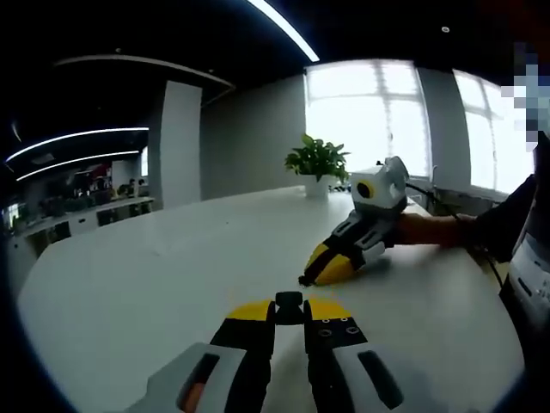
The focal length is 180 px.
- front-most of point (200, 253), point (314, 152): point (200, 253)
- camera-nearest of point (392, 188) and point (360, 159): point (392, 188)
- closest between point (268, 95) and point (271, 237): point (271, 237)
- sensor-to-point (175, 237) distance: 39 centimetres
